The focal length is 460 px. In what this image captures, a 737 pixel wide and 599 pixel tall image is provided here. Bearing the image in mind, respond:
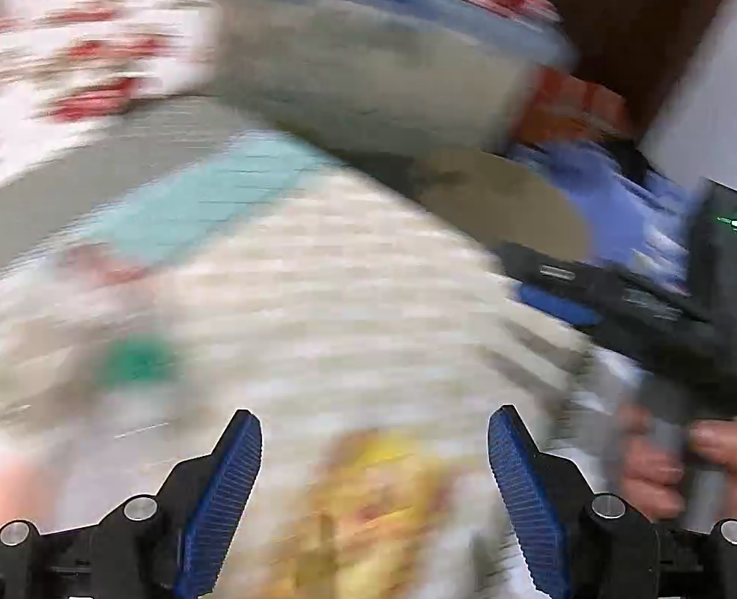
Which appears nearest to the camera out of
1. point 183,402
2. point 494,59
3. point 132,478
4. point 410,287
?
point 132,478

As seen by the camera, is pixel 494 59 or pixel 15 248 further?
pixel 494 59

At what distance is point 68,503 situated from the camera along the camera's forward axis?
0.594 ft

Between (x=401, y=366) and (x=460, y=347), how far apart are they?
0.166ft

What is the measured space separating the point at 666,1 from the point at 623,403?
132.5cm

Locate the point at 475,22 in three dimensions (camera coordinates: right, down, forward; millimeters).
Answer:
(109, -288, 407)

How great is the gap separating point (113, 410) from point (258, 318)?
0.366ft

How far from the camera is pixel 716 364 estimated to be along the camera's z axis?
0.545ft

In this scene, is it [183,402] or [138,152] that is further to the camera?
[138,152]

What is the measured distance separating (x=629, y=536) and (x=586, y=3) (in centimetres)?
146.8

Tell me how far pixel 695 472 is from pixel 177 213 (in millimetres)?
399

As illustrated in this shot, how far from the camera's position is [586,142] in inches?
36.42

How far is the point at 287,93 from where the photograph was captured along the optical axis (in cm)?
53.3

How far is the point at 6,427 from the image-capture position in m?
0.192

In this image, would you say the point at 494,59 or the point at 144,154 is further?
the point at 494,59

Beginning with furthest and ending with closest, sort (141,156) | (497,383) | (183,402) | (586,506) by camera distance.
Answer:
(141,156)
(497,383)
(183,402)
(586,506)

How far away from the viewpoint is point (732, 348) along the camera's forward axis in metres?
0.165

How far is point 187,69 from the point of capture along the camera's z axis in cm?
67.0

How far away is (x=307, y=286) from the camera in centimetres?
32.6

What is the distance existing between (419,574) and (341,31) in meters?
0.512

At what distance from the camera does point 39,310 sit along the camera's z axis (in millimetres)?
252

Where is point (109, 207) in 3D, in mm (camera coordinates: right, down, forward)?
(-217, -78, 336)

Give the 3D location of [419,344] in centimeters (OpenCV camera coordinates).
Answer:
(3.5, 3.1, 31.4)
